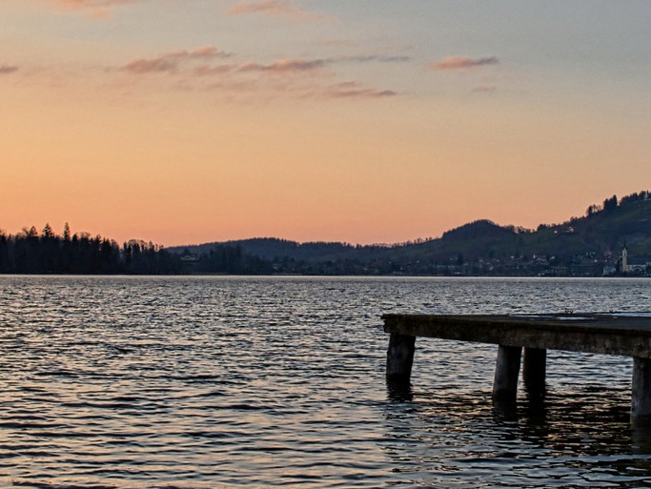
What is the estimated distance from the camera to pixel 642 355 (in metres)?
18.2

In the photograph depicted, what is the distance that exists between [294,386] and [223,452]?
1098 centimetres

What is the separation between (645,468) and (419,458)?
3206 mm

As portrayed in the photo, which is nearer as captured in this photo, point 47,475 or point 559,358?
point 47,475

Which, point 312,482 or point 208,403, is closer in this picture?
point 312,482

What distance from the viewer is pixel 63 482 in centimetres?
1580

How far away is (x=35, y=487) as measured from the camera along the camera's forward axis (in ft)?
50.7

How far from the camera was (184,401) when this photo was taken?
26060 millimetres

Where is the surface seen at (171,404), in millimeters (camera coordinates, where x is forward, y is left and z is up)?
(25576, 3159, -3299)

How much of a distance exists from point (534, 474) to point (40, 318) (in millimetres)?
59267

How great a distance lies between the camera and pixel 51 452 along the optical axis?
61.2 feet

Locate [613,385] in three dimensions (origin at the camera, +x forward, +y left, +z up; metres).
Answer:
(29.21, -6.96, -3.42)

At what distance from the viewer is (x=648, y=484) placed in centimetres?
1471

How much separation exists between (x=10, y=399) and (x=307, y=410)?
6878 mm

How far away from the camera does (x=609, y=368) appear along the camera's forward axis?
1413 inches

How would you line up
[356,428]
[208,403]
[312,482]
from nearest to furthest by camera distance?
[312,482], [356,428], [208,403]

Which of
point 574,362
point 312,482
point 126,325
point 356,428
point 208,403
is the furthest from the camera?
point 126,325

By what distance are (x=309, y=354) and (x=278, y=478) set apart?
2538cm

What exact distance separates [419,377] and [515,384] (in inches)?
288

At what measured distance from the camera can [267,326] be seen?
63.1m

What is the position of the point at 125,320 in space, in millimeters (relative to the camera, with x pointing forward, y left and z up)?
(69842, 11163, -4281)

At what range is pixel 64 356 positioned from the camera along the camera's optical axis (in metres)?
40.4

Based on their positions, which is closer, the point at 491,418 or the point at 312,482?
the point at 312,482
